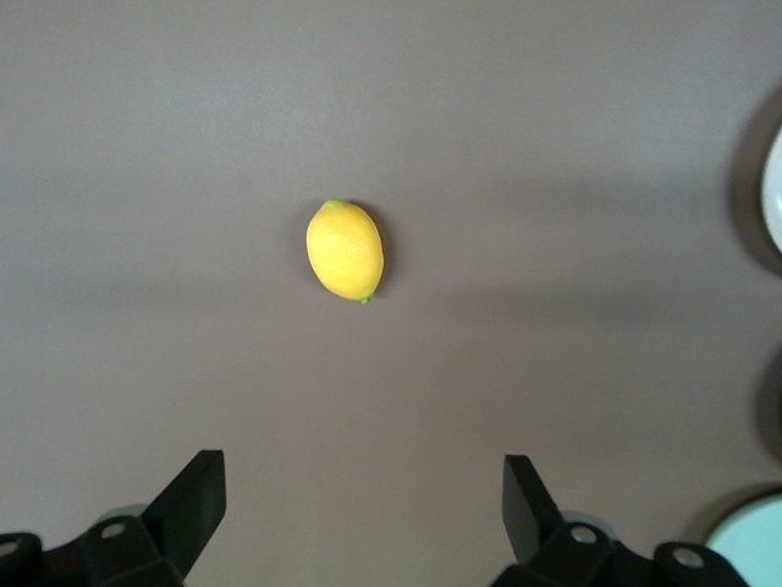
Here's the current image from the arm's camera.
Judging by the image, how wide do you think the lemon @ (343,237) is in cm? A rough figure will do. Answer in JSON. Answer: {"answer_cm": 7}
